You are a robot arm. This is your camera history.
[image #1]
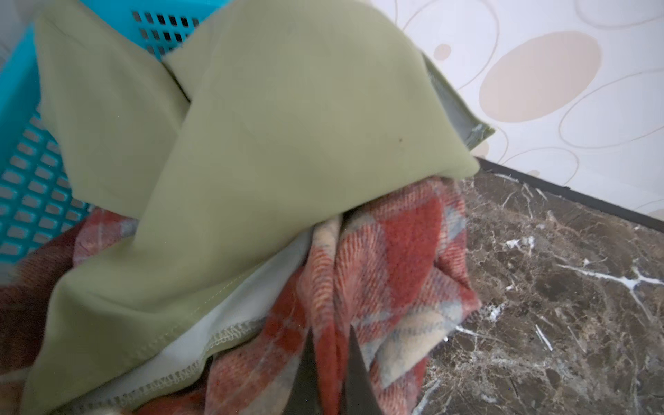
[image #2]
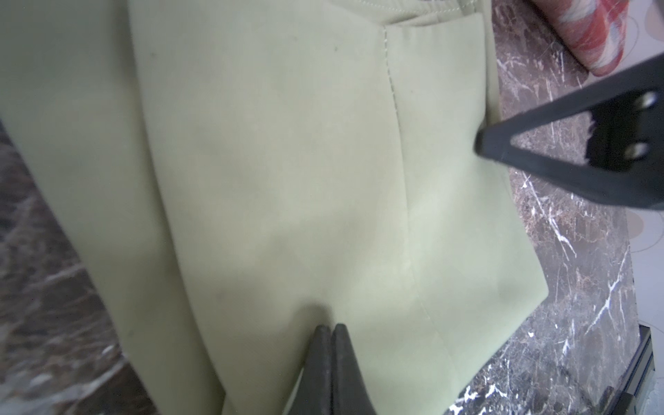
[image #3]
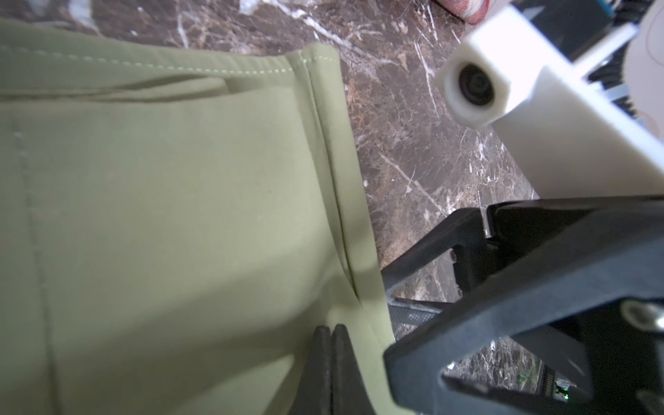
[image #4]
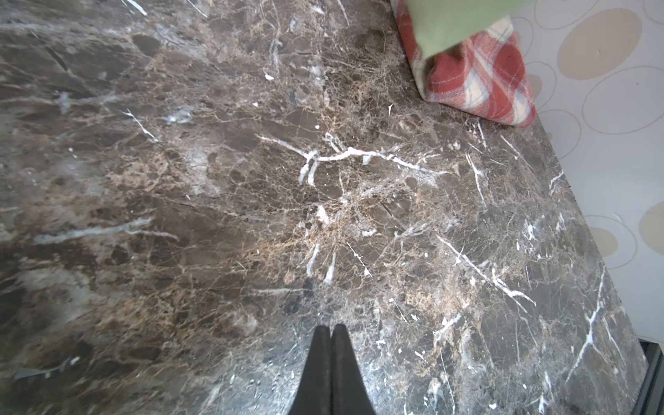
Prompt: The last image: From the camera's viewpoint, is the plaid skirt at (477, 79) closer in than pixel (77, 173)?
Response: no

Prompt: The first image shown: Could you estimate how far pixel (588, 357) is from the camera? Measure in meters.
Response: about 0.258 m

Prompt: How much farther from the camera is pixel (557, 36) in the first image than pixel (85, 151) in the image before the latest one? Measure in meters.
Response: 0.165 m

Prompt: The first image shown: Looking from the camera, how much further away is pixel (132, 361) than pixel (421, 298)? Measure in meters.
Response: about 0.023 m

